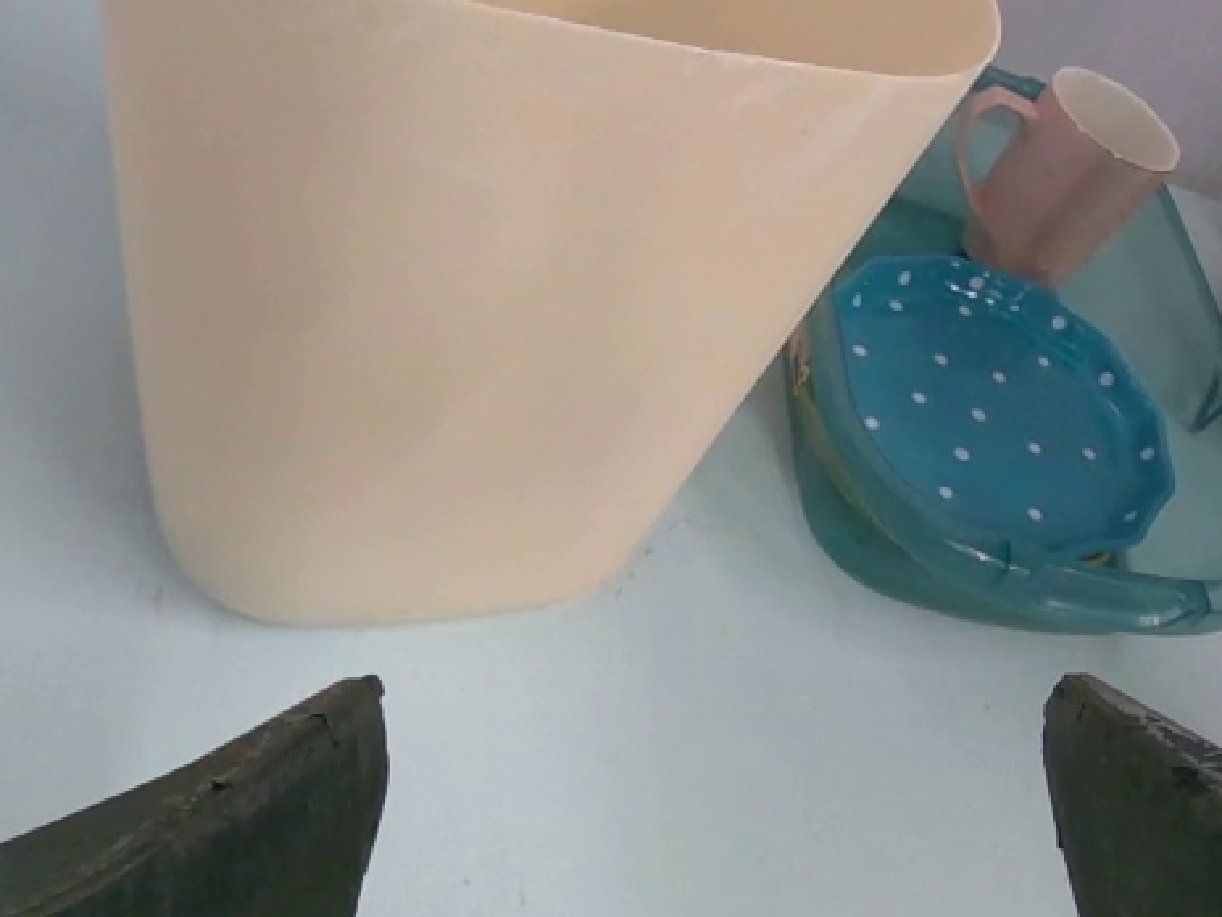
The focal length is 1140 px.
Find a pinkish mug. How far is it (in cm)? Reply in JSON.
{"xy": [1091, 154], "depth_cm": 59.9}
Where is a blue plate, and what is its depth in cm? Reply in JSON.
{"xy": [1007, 417], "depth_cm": 57.9}
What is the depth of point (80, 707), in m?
0.364
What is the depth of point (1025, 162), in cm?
62.5
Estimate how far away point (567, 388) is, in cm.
29.8
